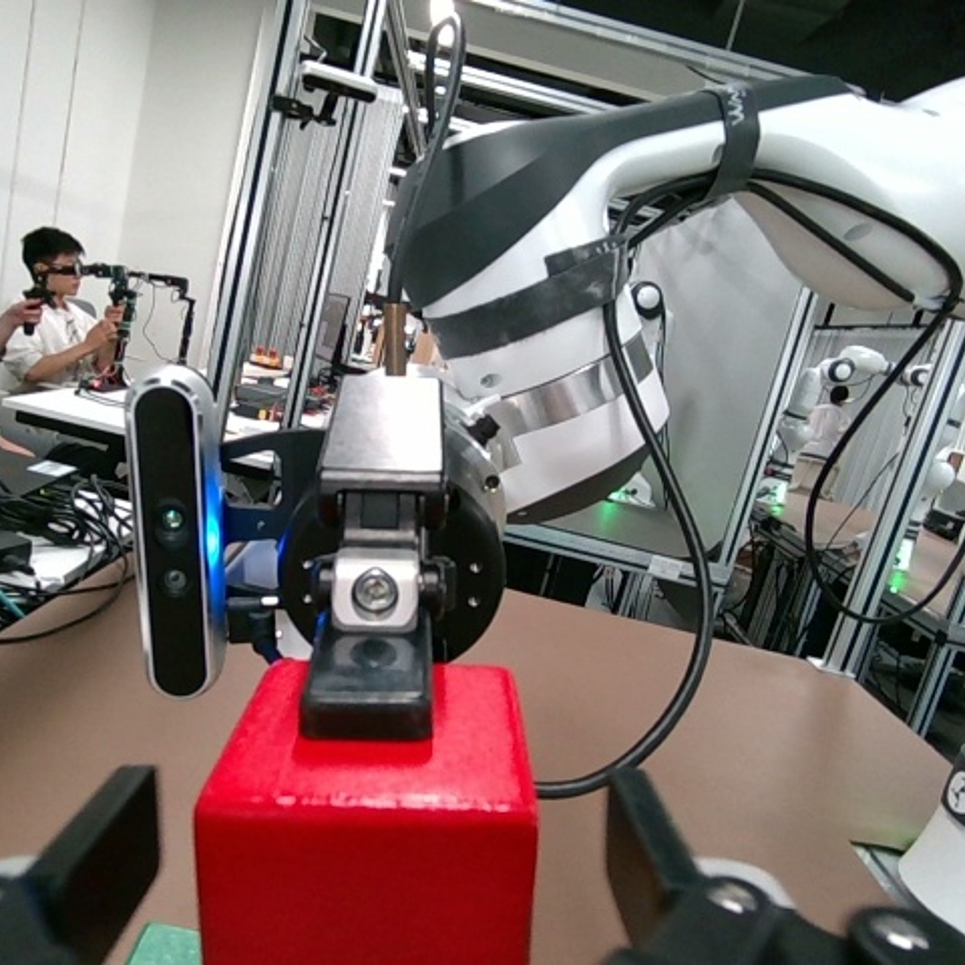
In this picture, how far from the camera is the red block at (370, 827)? -> About 12.5 centimeters.
